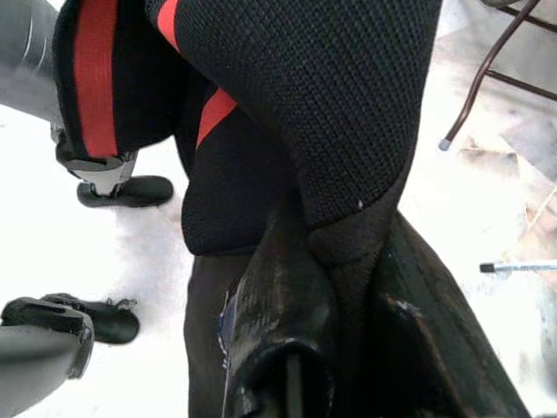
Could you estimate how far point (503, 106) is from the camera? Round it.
Close to 1.06 m.
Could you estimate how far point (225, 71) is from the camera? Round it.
Close to 0.07 m.
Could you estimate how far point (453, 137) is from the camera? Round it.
Close to 0.95 m.
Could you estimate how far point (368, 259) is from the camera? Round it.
Close to 0.06 m.
